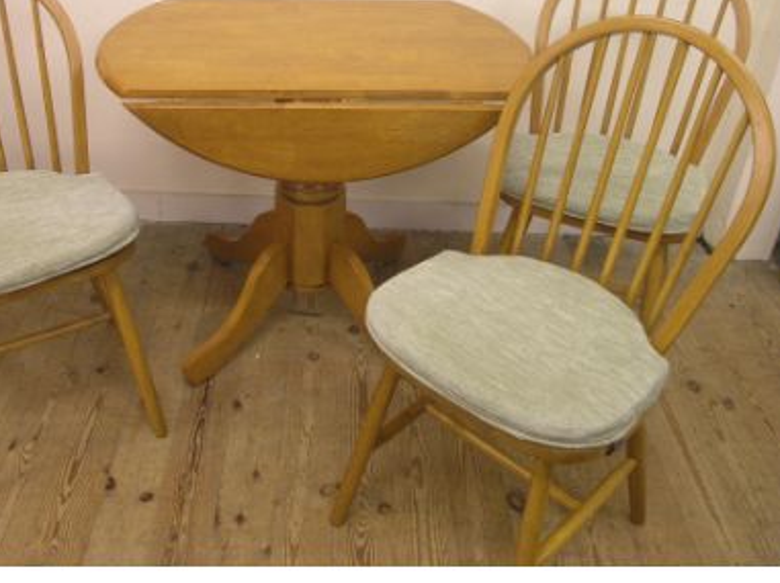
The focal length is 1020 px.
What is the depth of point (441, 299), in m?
1.49
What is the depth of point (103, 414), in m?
1.85
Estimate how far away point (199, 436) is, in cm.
181.0
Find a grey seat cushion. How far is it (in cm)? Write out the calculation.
Location: (521, 346)
Opposite edges: (373, 293), (658, 393)
Size in the image = sqrt((658 - 373)^2 + (393 - 293)^2) = 302 px
True size: about 41.9 cm
Distance = focal length * true size / size in the image = 1020 * 41.9 / 302 = 141.5 cm
